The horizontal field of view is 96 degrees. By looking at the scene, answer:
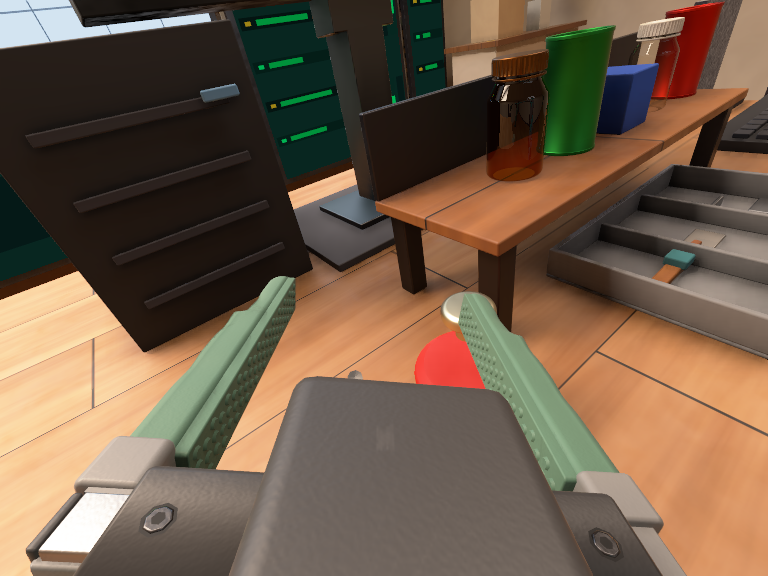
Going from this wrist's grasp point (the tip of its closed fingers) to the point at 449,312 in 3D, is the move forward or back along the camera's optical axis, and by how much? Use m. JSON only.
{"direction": "forward", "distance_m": 0.027}

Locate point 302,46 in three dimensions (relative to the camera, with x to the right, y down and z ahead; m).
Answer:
(-0.615, -1.822, 2.588)

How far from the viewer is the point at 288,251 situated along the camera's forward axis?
446 mm

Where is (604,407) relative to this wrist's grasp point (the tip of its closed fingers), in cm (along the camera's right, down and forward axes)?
(16.1, 8.0, 7.8)

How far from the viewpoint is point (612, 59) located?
490 millimetres

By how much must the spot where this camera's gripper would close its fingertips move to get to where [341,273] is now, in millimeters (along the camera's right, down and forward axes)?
(-54, -26, 290)

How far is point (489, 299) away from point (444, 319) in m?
0.029

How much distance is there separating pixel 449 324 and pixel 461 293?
25mm

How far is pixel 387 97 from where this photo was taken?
0.524m

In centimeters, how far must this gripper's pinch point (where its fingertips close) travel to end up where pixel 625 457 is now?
19.2

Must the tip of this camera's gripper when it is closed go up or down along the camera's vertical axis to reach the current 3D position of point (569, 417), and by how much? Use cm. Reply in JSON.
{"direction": "down", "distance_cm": 2.9}

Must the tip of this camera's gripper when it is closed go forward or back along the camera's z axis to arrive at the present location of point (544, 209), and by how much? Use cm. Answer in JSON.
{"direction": "forward", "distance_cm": 10.0}

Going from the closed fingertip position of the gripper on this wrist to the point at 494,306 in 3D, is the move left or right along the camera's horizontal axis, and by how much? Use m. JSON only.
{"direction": "right", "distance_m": 0.065}

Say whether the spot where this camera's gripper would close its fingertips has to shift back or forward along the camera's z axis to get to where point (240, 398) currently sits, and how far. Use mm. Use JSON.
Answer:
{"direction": "back", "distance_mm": 68}

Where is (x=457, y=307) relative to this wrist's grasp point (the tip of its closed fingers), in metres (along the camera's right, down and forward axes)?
(0.045, 0.005, 0.029)

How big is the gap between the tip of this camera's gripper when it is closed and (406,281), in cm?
22.4

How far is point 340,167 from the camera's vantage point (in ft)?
10.918

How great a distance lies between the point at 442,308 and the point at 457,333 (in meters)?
0.020

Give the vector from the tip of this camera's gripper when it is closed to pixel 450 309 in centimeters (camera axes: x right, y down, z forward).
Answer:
(4.1, 0.6, 2.9)

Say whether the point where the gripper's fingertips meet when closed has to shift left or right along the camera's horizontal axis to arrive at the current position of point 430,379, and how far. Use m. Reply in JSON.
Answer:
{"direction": "right", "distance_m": 0.032}
